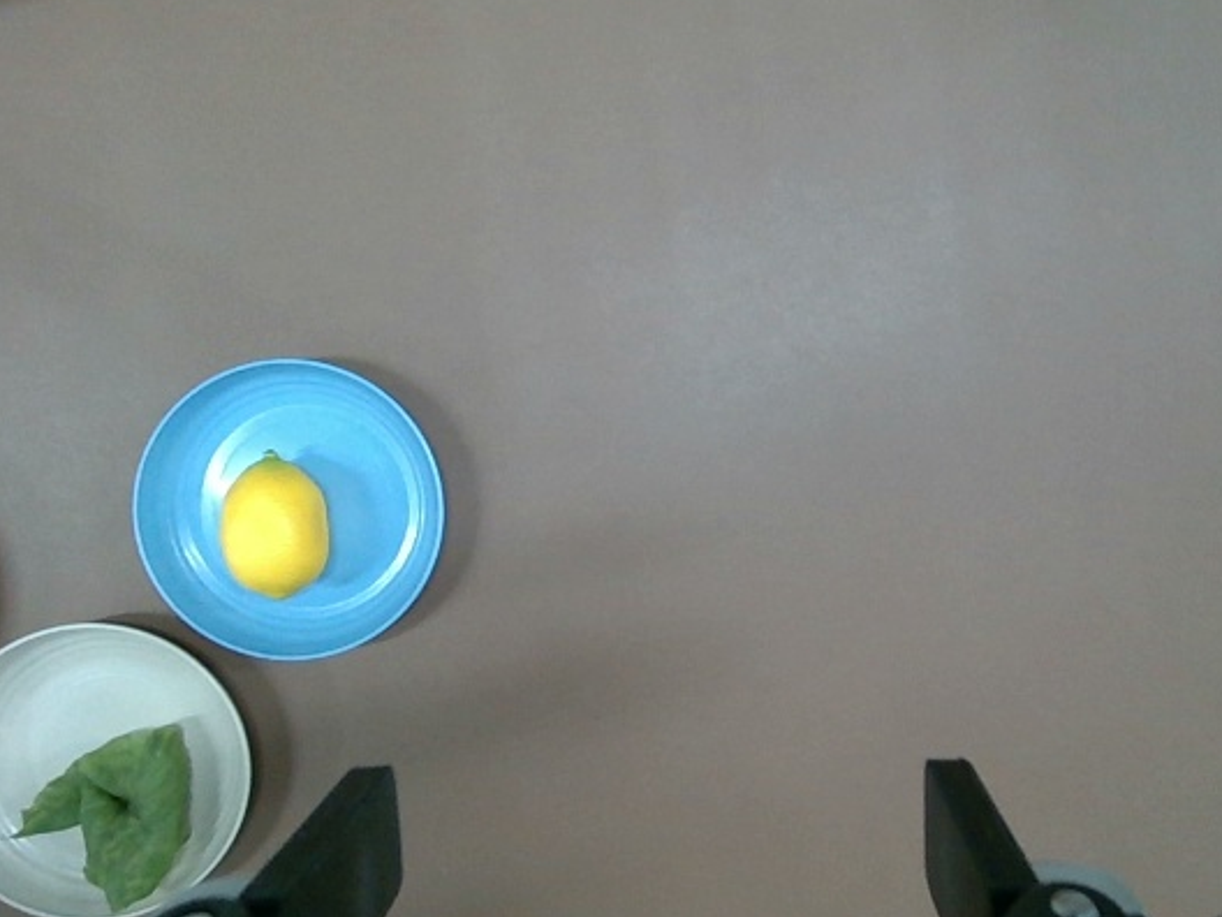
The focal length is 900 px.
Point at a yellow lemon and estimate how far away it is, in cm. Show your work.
Position in the image: (274, 529)
Opposite edges: (275, 455), (275, 598)
Span in the image = 598 − 455 = 143 px
True span ≈ 9.1 cm
Depth = focal length × true span ÷ span in the image = 900 × 9.1 ÷ 143 = 57.3 cm
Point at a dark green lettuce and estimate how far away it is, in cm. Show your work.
Position in the image: (119, 811)
Opposite edges: (76, 762), (181, 849)
Span in the image = √((181 − 76)² + (849 − 762)²) = 136 px
True span ≈ 8.8 cm
Depth = focal length × true span ÷ span in the image = 900 × 8.8 ÷ 136 = 58.2 cm
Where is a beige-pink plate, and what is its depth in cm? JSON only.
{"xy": [49, 698], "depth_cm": 59.7}
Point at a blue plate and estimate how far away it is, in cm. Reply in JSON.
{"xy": [396, 445], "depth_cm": 60.2}
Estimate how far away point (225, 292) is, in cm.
60.1
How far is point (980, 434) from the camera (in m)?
0.638
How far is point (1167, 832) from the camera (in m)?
0.662
